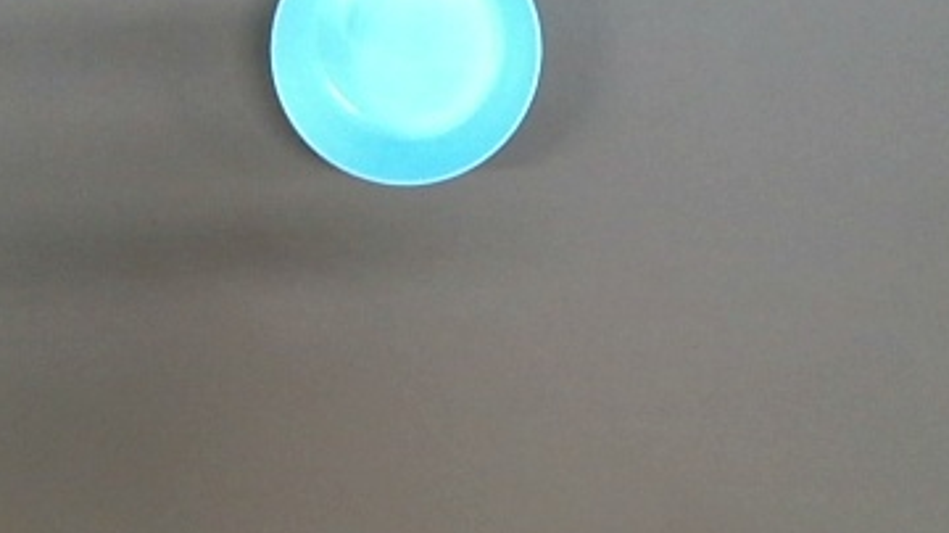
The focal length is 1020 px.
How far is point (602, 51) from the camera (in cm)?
49.6
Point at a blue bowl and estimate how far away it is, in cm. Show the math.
Position in the image: (404, 22)
Edge pixels: (272, 48), (541, 48)
Size in pixels = 541 − 272 = 269 px
Physical size ≈ 12.5 cm
Distance = focal length × physical size ÷ size in pixels = 1020 × 12.5 ÷ 269 = 47.4 cm
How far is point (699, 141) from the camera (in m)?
0.507
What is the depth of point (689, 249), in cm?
52.1
